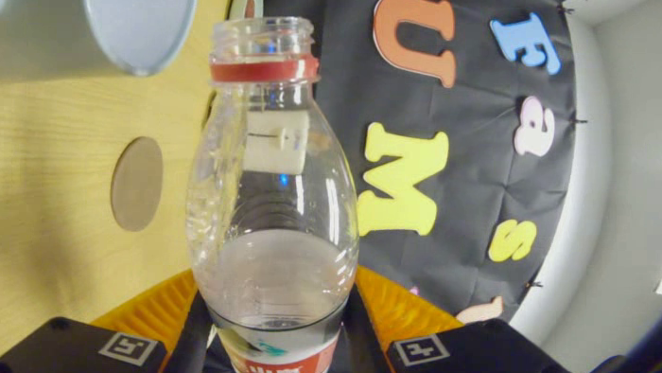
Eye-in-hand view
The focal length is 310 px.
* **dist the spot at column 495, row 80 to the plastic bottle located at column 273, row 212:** 113.0 cm
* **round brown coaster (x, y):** column 137, row 184
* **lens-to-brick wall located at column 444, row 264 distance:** not found
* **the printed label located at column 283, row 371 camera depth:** 11.6 cm
